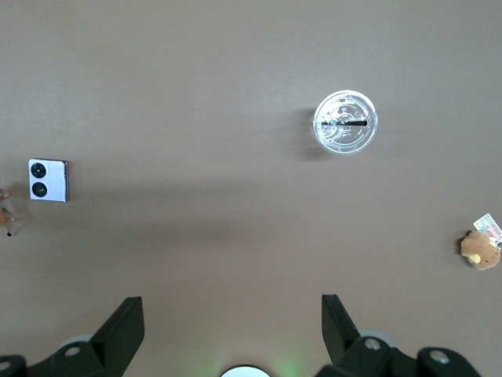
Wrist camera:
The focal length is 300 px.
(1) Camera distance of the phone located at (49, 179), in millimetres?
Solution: 616 mm or so.
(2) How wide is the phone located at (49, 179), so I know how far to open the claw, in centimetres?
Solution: I'd say 8.1 cm.
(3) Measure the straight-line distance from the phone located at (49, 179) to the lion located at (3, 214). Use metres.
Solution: The distance is about 0.130 m.
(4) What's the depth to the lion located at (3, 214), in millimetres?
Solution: About 629 mm.
